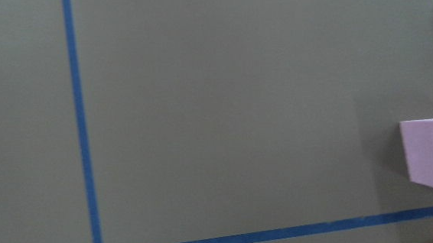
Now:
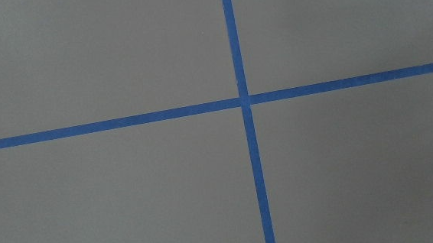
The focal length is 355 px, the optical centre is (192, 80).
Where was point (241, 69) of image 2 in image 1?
[96, 223]
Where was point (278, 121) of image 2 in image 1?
out of view
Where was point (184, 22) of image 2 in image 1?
[43, 171]
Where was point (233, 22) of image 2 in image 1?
[91, 173]
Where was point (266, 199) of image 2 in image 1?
out of view
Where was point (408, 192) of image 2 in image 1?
out of view
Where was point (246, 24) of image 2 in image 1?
[104, 175]
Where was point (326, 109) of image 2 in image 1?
out of view
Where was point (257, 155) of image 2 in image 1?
out of view
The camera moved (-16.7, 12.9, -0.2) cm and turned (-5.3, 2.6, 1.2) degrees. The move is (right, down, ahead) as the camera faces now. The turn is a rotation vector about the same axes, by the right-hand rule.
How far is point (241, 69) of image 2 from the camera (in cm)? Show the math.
Same point in image 1: (96, 223)
Lens distortion: small
Without the rotation = (96, 223) rotated by (5.3, -2.6, -1.2) degrees = (85, 190)
Disparity in x = 85 − 241 = -156 px
Pixels from centre = 85 − 192 = -107 px
Depth = (focal length × move right − pixels from centre × move ahead) ÷ disparity = (355 × (-16.7) − (-107) × (-0.2)) ÷ (-156) = (-5928.5 − 21.4) ÷ (-156) = -5949.9 ÷ (-156) = 38.1 cm
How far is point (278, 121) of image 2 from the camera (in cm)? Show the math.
Same point in image 1: out of view, so can't triangulate
Estimated depth ≈ 37.6 cm
